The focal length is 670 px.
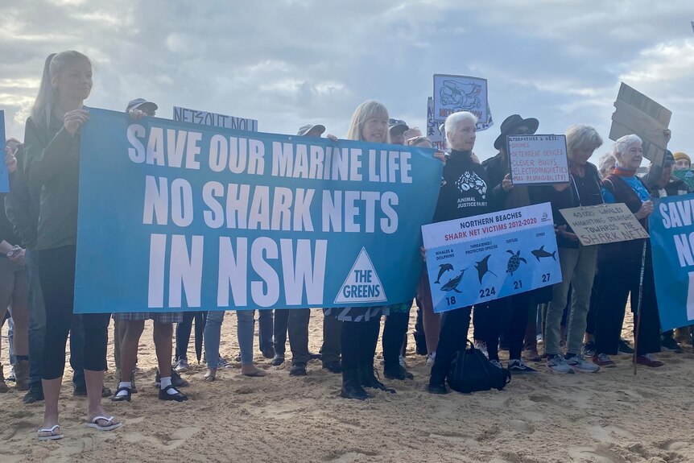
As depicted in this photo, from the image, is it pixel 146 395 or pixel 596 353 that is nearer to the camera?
pixel 146 395

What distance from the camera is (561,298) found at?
231 inches

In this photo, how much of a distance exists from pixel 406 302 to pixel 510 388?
1.01 metres

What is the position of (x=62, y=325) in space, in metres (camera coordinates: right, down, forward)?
(-1.65, 0.54, 3.89)

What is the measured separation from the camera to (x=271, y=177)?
4.61m

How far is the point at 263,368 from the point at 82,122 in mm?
2932

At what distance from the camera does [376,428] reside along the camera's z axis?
4039 mm

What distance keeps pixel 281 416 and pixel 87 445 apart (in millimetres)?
1176

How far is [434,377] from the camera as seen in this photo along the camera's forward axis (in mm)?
4961

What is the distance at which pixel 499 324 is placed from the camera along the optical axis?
5512 millimetres

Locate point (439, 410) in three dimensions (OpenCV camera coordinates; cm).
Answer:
(62, 119, 447)

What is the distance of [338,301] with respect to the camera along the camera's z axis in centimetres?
476

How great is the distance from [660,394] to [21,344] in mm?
4929

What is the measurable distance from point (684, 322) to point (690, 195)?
3.95 feet

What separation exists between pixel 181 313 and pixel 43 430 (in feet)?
3.95

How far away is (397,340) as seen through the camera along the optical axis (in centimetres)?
559

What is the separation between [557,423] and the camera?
4238 millimetres

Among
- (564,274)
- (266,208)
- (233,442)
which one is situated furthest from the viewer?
(564,274)

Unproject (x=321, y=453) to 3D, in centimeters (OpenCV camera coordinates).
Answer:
(-14, 120, 363)

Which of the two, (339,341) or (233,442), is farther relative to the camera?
(339,341)

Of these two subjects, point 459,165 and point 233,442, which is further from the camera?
point 459,165

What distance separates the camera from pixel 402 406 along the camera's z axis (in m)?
4.55

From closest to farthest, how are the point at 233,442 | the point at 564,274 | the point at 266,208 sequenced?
the point at 233,442 → the point at 266,208 → the point at 564,274
